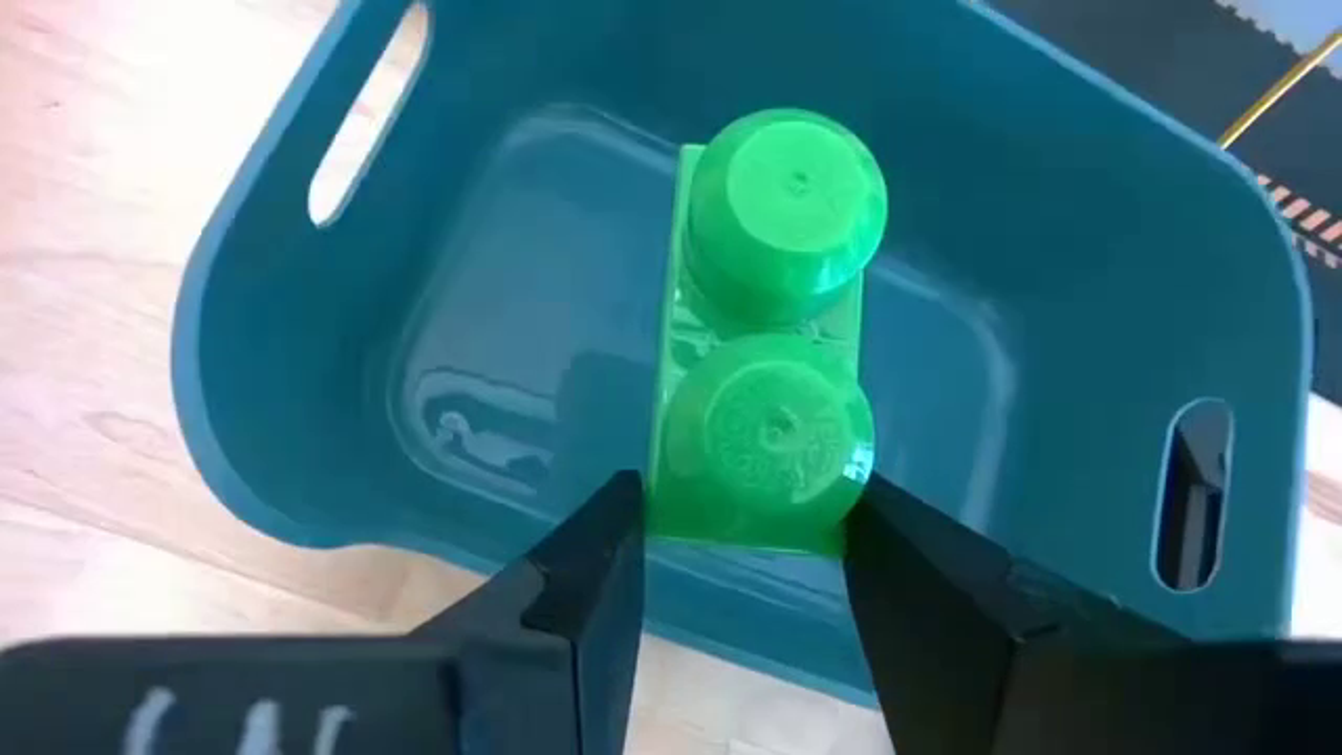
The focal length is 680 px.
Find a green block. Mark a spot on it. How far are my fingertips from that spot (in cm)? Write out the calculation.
Where the fingertips would meet: pixel (740, 495), depth: about 10.9 cm
Green block: pixel (762, 428), depth: about 8.8 cm
Forward = object depth - fingertip depth = 8.8 - 10.9 = -2.1 cm
Right of the fingertips: about 0.1 cm
Down from the fingertips: about -1.2 cm
Straight-line distance = sqrt(forward^2 + right^2 + down^2) = sqrt((-2.1)^2 + 0.1^2 + (-1.2)^2) = 2.4 cm
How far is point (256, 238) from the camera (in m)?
0.101
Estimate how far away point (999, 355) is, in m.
0.208
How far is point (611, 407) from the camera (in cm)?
18.2
